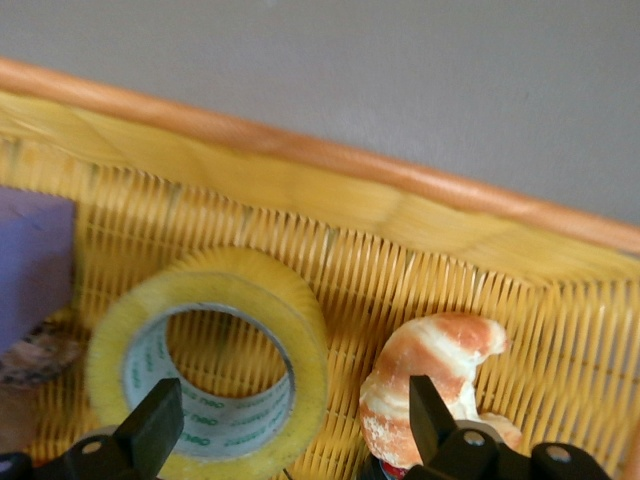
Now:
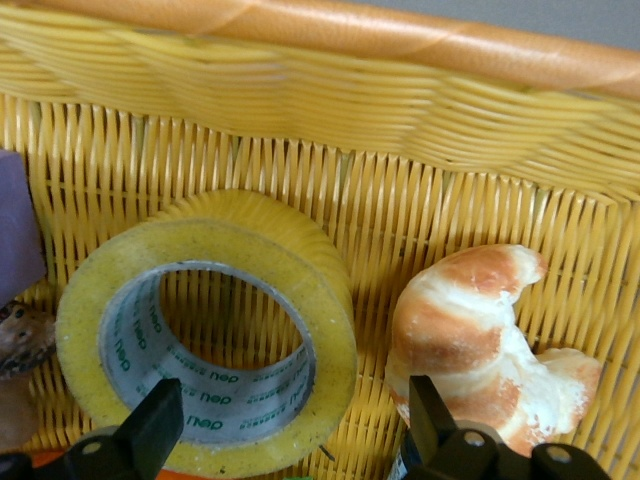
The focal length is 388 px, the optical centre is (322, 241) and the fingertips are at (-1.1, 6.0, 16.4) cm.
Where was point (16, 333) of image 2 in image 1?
[44, 348]
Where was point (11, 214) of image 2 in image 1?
[57, 248]
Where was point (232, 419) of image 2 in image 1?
[218, 438]
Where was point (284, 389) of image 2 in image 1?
[264, 416]
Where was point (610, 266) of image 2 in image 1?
[530, 335]
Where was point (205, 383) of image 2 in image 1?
[196, 406]
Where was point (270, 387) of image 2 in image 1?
[251, 414]
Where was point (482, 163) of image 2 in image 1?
[436, 247]
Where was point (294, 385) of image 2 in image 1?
[273, 412]
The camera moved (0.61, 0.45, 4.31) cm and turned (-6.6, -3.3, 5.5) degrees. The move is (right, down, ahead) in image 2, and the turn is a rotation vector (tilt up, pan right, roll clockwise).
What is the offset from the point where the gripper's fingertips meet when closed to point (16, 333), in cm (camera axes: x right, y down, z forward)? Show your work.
Same point in image 1: (44, 348)
Lens distortion: small
With the camera's turn undone = (44, 348) rotated by (6.6, 3.3, -5.5) degrees = (92, 321)
Parallax in x = 92 - 16 = 76 px
Pixels from centre = 92 - 322 = -230 px
Depth = (focal length * move right - pixels from centre * move ahead) / parallax = (388 * 0.61 - (-230) * 4.31) / 76 = (236.68 - (-991.3)) / 76 = 1227.98 / 76 = 16.2 cm
Right of the camera = (x - centre x) * depth / focal length = (16 - 322) * 16.2 / 388 = -12.8 cm
Down from the camera = (y - centre y) * depth / focal length = (333 - 241) * 16.2 / 388 = 3.8 cm
Offset = (right, down, depth) - fingertips = (-12.8, 3.8, 16.2) - (-1.1, 6.0, 16.4) = (-11.7, -2.2, -0.2) cm
Between the fingers? no
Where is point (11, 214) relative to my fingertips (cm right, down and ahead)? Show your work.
Same point in image 1: (57, 248)
Lens distortion: small
With the camera's turn undone = (57, 248) rotated by (6.6, 3.3, -5.5) degrees = (88, 227)
Parallax in x = 88 - 11 = 77 px
Pixels from centre = 88 - 322 = -234 px
Depth = (focal length * move right - pixels from centre * move ahead) / parallax = (388 * 0.61 - (-234) * 4.31) / 77 = (236.68 - (-1008.54)) / 77 = 1245.22 / 77 = 16.2 cm
Right of the camera = (x - centre x) * depth / focal length = (11 - 322) * 16.2 / 388 = -13.0 cm
Down from the camera = (y - centre y) * depth / focal length = (214 - 241) * 16.2 / 388 = -1.1 cm
Offset = (right, down, depth) - fingertips = (-13.0, -1.1, 16.2) - (-1.1, 6.0, 16.4) = (-11.9, -7.1, -0.2) cm
Between the fingers? no
